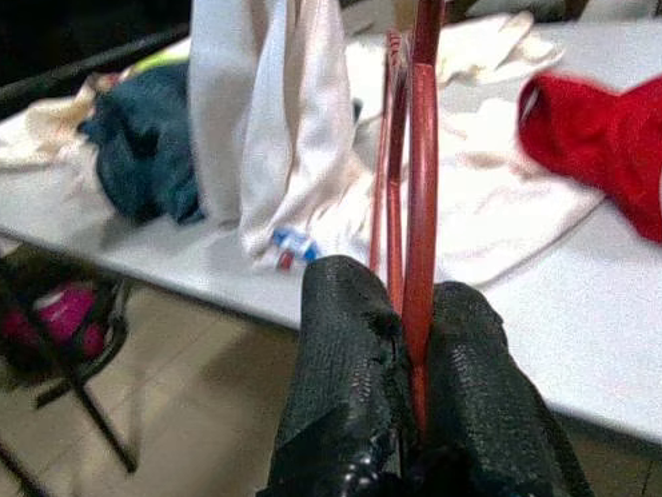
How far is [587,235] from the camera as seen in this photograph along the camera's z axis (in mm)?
333

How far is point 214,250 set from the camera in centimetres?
42.4

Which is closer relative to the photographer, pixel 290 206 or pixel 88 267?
pixel 290 206

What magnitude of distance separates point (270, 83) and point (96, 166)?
0.20m

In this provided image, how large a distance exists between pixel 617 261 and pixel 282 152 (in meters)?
0.22

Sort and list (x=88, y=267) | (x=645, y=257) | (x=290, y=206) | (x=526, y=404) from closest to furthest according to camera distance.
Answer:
(x=526, y=404), (x=645, y=257), (x=290, y=206), (x=88, y=267)

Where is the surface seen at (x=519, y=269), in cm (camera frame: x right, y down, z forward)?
(11.3, 1.3, 32.1)

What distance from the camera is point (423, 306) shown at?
0.07m

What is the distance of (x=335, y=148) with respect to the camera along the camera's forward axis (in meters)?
0.38

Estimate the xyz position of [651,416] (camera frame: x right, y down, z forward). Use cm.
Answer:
(13.6, 7.1, 22.2)

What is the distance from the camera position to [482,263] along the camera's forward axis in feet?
1.07

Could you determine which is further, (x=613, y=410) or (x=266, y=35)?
(x=266, y=35)

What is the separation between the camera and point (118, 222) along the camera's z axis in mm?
508

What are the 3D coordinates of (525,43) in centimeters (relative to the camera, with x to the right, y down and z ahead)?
(24.8, -26.2, 68.4)

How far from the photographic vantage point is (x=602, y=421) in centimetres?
22.6

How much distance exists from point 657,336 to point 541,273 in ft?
0.24

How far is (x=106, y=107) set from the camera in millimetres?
471

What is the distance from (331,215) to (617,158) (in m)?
0.19

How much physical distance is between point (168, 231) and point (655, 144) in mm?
370

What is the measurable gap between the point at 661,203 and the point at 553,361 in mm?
123

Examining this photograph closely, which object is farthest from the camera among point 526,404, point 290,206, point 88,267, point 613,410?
point 88,267

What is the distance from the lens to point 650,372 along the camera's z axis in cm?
24.0

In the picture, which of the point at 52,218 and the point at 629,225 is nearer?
the point at 629,225
